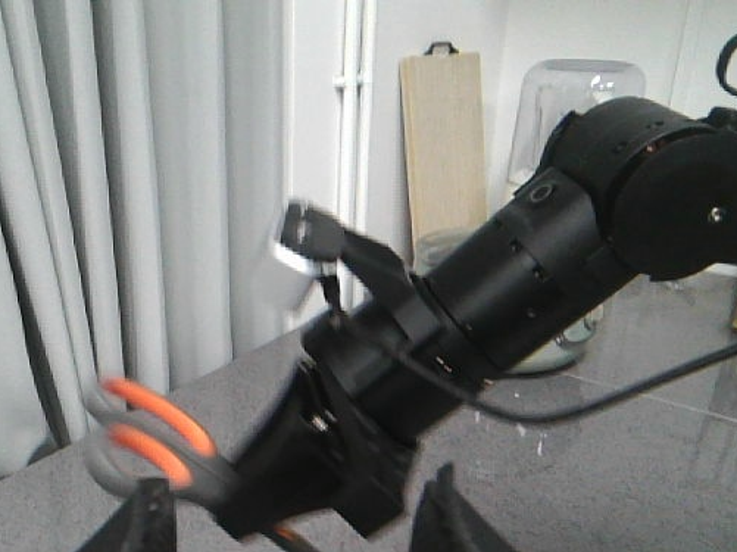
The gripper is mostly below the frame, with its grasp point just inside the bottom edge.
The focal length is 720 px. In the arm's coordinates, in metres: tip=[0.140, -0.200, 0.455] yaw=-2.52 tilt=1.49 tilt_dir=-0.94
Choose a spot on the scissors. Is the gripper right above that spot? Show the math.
Scissors: at (200, 474)
Going straight down, the gripper lands: below the picture
Gap right in the picture ≈ -0.041 m
Gap up in the picture ≈ 0.160 m
Picture right, in the arm's axes = (cos(yaw), sin(yaw)) = (cos(-2.52), sin(-2.52)) = (-0.813, -0.582)
Picture up, in the arm's axes = (-sin(yaw), cos(yaw)) = (0.582, -0.813)
Move = gap right × picture right + gap up × picture up = -0.041 × (-0.813, -0.582) + 0.160 × (0.582, -0.813) = (0.126, -0.106) m
Goal = tip + move = (0.140, -0.200) + (0.126, -0.106) = (0.266, -0.306) m
Distance to move = √(0.126² + (-0.106)²) = 0.165 m
Lined up (within 0.02 m)? 0.165 ≥ 0.02, so no
